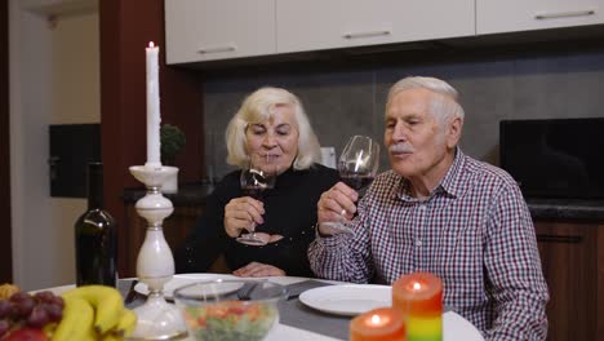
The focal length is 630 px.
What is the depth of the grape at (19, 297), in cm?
76.6
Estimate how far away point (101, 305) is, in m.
0.806
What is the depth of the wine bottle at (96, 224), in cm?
106.7
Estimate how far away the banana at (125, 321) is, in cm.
81.6
